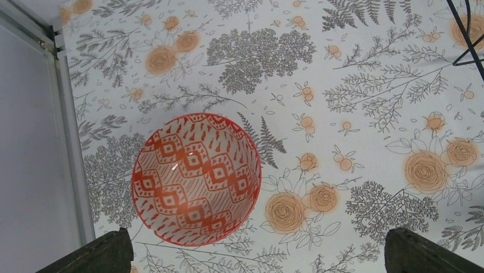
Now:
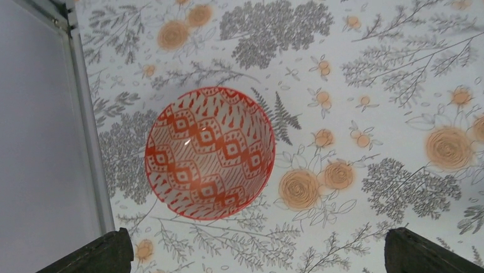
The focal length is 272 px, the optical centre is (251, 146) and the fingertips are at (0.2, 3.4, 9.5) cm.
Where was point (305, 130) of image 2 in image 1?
[290, 154]
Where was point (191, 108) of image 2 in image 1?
[179, 133]
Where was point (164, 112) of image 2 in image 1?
[152, 138]
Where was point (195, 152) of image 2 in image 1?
[182, 176]
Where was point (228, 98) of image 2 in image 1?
[215, 124]
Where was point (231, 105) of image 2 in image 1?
[218, 130]
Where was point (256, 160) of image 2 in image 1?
[243, 183]
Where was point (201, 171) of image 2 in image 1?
[188, 195]
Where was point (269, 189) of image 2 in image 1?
[256, 212]
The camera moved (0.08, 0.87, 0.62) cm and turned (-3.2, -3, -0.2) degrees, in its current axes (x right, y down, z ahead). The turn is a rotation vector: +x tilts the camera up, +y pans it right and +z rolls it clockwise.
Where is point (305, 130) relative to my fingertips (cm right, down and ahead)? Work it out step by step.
In image 1: (290, 154)
Lens distortion: small
With the camera's turn undone = (290, 154) rotated by (3.2, 3, 0.2) degrees = (305, 139)
Disparity in y = 139 − 130 = 9 px, too small to triangulate
Depth ≈ 28.1 cm
Right of the camera = (x − centre x) × depth ÷ focal length = (305 − 251) × 28.1 ÷ 272 = 5.6 cm
Down from the camera = (y − centre y) × depth ÷ focal length = (130 − 146) × 28.1 ÷ 272 = -1.7 cm
Offset = (right, down, depth) − fingertips = (5.6, -1.7, 28.1) − (0.2, 3.4, 9.5) = (5.4, -5.1, 18.6) cm
Between the fingers? no
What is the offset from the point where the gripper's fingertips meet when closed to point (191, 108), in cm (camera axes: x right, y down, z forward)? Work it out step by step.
In image 1: (179, 133)
Lens distortion: small
With the camera's turn undone = (179, 133) rotated by (3.2, 3, 0.2) degrees = (194, 118)
Disparity in y = 118 − 108 = 10 px
Pixels from centre = 118 − 146 = -28 px
Depth = (focal length × move down − pixels from centre × move ahead) ÷ disparity = (272 × 0.87 − (-28) × 0.62) ÷ 10 = (236.64 − (-17.36)) ÷ 10 = 254 ÷ 10 = 25.4 cm
Right of the camera = (x − centre x) × depth ÷ focal length = (191 − 251) × 25.4 ÷ 272 = -5.6 cm
Down from the camera = (y − centre y) × depth ÷ focal length = (108 − 146) × 25.4 ÷ 272 = -3.5 cm
Offset = (right, down, depth) − fingertips = (-5.6, -3.5, 25.4) − (0.2, 3.4, 9.5) = (-5.8, -6.9, 15.9) cm
Between the fingers? no
